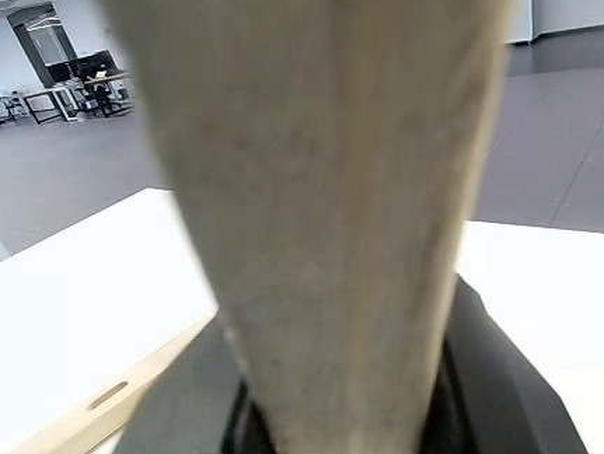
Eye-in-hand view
Q1. Is it the point at (278, 157) or the point at (146, 355) that's farther from the camera? Format: JSON
A1. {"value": "point at (146, 355)"}

Q2. depth of the point at (128, 203)
Report lengths in mm. Format: JSON
A2. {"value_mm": 788}

Q3. Estimate the distance from the camera to the point at (21, 390). Report lengths in mm. Format: JSON
A3. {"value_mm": 393}

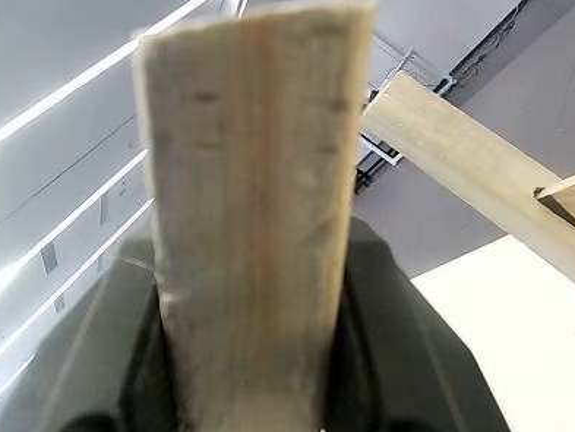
Q4. Is it the point at (566, 346) or the point at (389, 283) that's farther from the camera? Format: JSON
A4. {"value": "point at (566, 346)"}

Q5. depth of the point at (252, 311)
Report lengths in mm. Format: JSON
A5. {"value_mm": 64}

Q6. Estimate the distance from the camera to the point at (309, 431). Report lengths in mm. Format: JSON
A6. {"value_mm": 74}

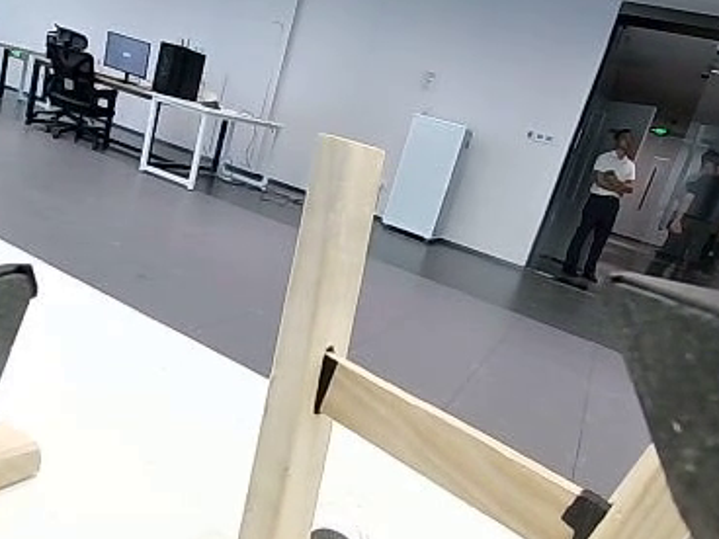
Q7. Is it the point at (94, 432) or the point at (309, 323) that's farther from the camera? Format: JSON
A7. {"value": "point at (94, 432)"}

Q8. depth of the point at (36, 291)
Report lengths in mm. Format: JSON
A8. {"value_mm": 90}

Q9. Estimate the distance from the camera to the point at (83, 424). Report lengths in mm. Format: JSON
A9. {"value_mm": 393}

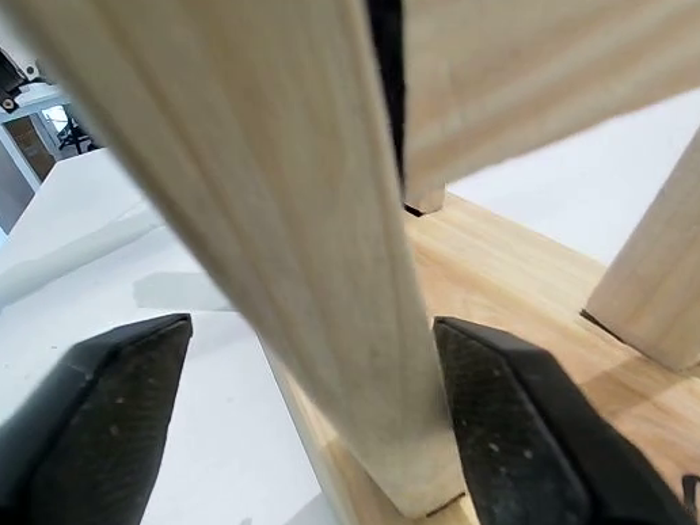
Q10. Is it the point at (470, 290) or the point at (30, 257) that's farther from the camera? Format: JSON
A10. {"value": "point at (30, 257)"}

Q11. depth of the point at (170, 394)
Report lengths in mm. Format: JSON
A11. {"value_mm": 84}

Q12. Estimate the distance from the camera to the point at (125, 220). Report lengths in mm. Format: JSON
A12. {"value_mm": 390}

